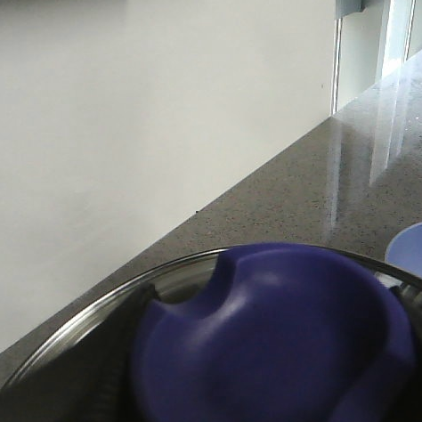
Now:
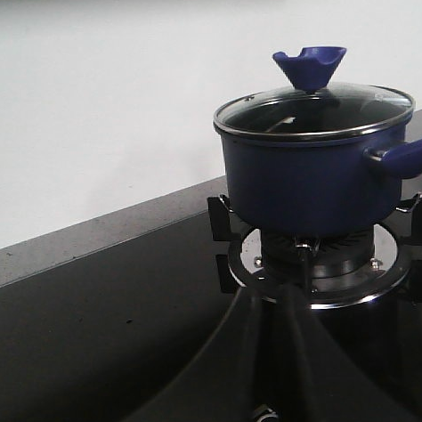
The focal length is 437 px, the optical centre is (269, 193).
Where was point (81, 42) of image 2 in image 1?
out of view
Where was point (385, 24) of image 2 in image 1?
[270, 32]
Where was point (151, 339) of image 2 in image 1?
out of view
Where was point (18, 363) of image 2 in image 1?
out of view
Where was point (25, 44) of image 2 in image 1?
out of view
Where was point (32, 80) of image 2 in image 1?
out of view
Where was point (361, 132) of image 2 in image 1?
out of view
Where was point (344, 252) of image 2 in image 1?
out of view
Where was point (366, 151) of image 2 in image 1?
out of view
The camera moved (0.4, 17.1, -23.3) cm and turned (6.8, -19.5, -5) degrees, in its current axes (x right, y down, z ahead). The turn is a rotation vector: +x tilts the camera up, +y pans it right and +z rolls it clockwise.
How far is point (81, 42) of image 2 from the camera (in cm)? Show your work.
Match in image 1: out of view, so can't triangulate
Depth ≈ 50.0 cm
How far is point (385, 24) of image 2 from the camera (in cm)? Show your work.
Match in image 1: (270, 32)
Lens distortion: small
Corrected for the turn = (270, 32) rotated by (-6.8, 19.5, 5) degrees = (435, 88)
Shift in y = 88 − 24 = 64 px
Pixels from centre = 88 − 193 = -105 px
Depth = (focal length × move down − pixels from centre × move ahead) / shift = (437 × 17.1 − (-105) × (-23.3)) / 64 = (7472.7 − 2446.5) / 64 = 5026.2 / 64 = 78.5 cm
